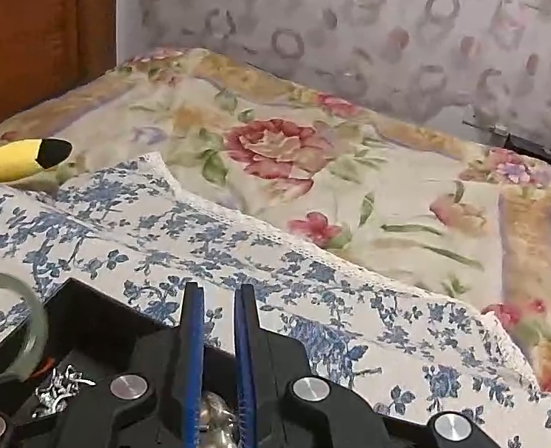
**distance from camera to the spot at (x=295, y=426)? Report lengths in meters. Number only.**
0.077

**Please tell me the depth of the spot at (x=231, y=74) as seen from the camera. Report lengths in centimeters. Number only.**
129.6

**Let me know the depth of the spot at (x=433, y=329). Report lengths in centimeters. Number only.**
54.9

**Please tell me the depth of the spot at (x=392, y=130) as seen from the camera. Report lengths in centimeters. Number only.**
122.0

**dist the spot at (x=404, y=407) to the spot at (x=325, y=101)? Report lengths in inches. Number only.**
44.4

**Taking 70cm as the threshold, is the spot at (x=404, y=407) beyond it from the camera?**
No.

